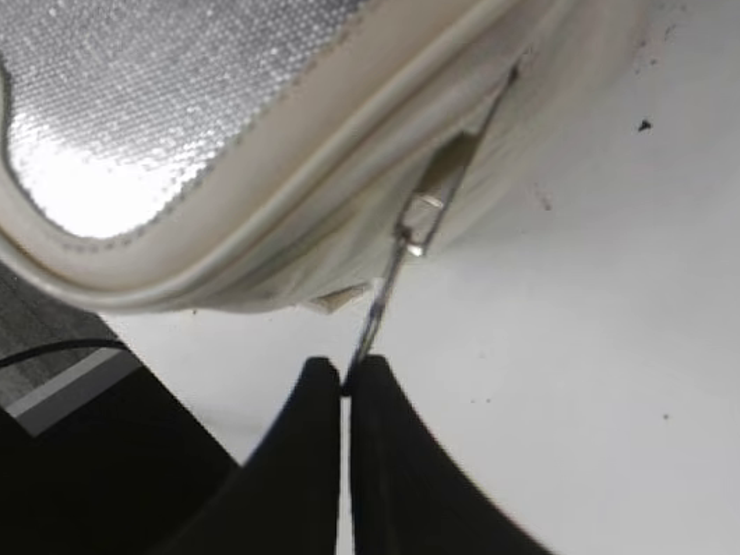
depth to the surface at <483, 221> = 23 cm
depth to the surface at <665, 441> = 22 cm
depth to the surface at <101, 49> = 12 cm
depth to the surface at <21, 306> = 123 cm
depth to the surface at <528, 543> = 7 cm
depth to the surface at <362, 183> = 11 cm
